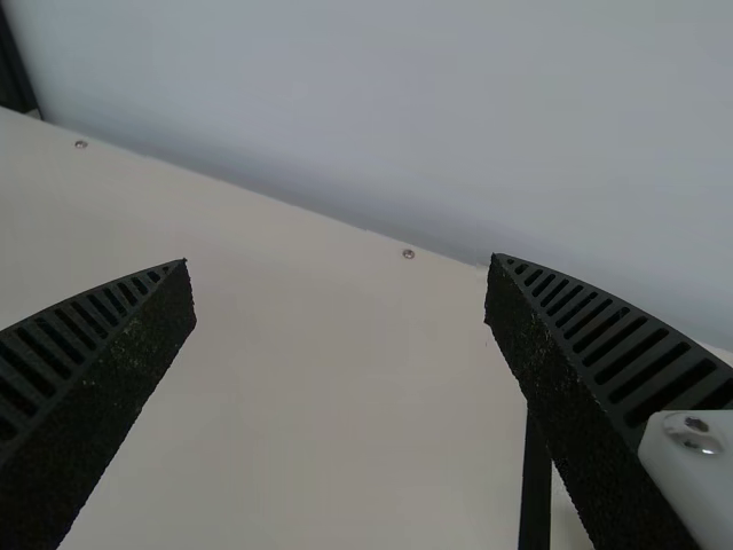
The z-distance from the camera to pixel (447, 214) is 22 inches.
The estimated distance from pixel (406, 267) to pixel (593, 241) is 9 inches.
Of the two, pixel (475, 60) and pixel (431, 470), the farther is pixel (475, 60).
